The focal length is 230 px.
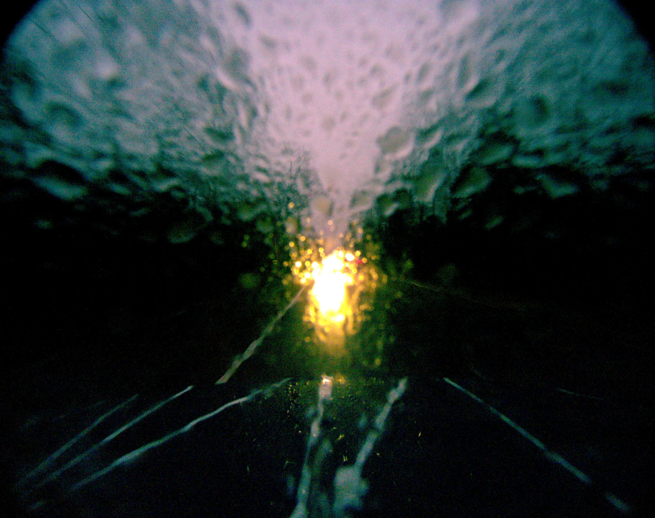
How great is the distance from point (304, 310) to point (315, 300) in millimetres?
1861

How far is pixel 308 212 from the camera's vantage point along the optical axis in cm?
6833

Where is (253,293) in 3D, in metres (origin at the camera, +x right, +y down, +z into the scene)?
(-4.15, 1.77, 12.69)

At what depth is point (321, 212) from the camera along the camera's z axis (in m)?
44.3

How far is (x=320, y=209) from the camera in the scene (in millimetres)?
42737

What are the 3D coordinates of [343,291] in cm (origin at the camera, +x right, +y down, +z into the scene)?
(74, 156, 1192)

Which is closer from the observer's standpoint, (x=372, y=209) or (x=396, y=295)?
(x=396, y=295)

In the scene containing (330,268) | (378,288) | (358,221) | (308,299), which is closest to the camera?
(308,299)

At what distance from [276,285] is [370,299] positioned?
9.01 m

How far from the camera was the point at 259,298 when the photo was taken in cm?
1099

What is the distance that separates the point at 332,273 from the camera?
27.8 metres

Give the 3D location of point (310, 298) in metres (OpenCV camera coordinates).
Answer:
(-0.83, 1.61, 10.19)

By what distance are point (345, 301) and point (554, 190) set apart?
41.1 ft

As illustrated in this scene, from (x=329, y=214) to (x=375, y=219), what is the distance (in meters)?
28.7

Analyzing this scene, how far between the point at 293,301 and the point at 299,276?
569 inches

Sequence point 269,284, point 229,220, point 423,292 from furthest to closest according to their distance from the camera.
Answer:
point 229,220 → point 269,284 → point 423,292

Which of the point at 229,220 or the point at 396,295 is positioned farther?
the point at 229,220

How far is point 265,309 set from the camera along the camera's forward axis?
8.40 meters

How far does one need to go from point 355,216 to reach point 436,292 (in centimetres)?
4507

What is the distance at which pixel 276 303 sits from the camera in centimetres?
928

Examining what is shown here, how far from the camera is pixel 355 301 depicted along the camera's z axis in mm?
9093

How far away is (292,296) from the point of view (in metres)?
11.0

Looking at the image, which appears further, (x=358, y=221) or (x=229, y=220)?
(x=358, y=221)
